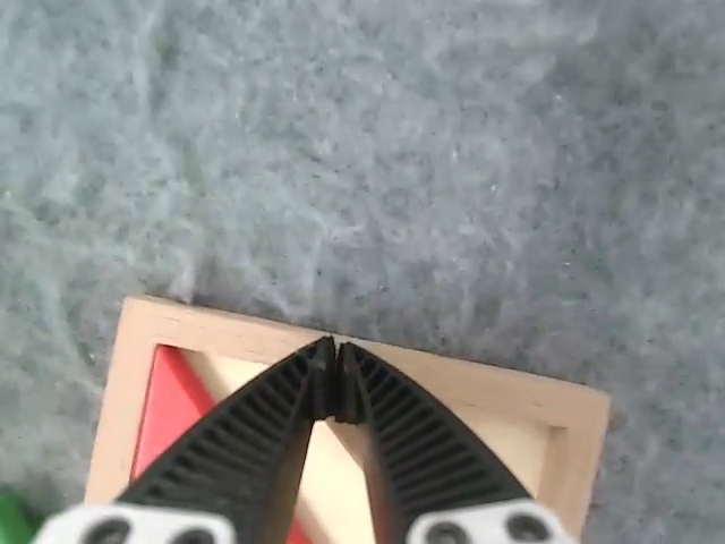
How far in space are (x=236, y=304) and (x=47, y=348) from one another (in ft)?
0.164

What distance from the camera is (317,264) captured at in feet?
0.439

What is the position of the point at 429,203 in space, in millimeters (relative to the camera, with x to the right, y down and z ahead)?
(19, -16, 133)

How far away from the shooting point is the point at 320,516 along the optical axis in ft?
0.442

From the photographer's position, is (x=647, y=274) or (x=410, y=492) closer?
(x=410, y=492)

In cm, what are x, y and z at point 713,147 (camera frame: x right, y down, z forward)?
(9.2, -3.0, 13.3)

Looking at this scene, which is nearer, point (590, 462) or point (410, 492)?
point (410, 492)

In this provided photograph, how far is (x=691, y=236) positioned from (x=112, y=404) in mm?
152

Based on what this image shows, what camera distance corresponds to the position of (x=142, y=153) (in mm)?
132

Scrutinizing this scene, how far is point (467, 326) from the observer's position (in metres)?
0.134

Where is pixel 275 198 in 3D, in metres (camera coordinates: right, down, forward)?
(-0.021, -0.017, 0.133)

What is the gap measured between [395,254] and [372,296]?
0.013m

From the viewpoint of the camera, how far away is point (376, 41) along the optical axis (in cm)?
13.2

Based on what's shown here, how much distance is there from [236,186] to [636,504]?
0.135m

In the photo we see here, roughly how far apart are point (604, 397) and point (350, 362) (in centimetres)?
6.5

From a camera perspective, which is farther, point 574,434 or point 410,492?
point 574,434

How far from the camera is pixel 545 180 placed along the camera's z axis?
0.133m

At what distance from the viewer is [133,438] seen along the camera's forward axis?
126 millimetres

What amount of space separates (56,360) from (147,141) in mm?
61

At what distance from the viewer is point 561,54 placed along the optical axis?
0.132 m

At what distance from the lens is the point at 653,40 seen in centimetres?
13.2
